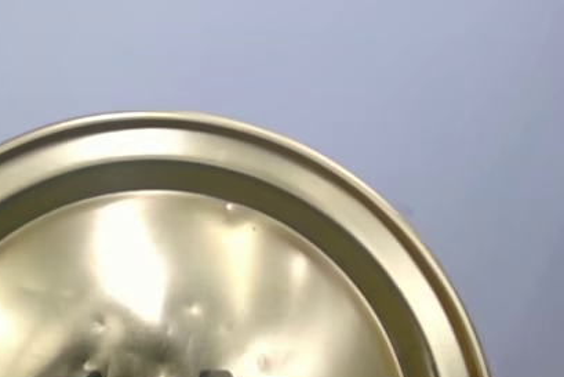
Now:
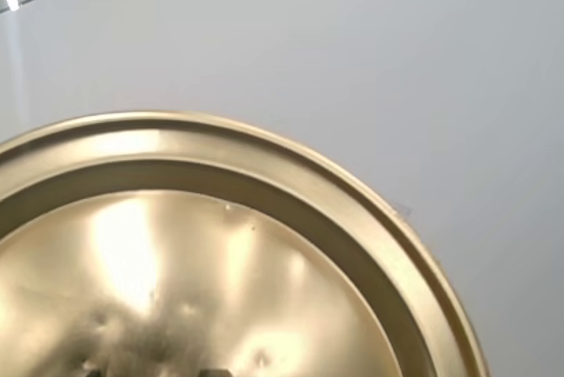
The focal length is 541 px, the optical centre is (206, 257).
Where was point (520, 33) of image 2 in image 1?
out of view
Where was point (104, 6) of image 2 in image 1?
out of view
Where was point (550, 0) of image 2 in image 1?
out of view
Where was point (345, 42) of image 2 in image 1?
out of view
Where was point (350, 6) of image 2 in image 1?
out of view
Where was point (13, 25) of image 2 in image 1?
out of view
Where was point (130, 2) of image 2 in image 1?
out of view
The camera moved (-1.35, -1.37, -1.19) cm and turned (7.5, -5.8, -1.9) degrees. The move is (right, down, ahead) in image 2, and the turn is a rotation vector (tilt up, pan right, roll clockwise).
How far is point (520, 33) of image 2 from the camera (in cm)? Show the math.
In image 1: out of view, so can't triangulate
Depth ≈ 32.5 cm
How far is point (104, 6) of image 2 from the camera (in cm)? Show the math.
In image 1: out of view, so can't triangulate
Depth ≈ 31.5 cm
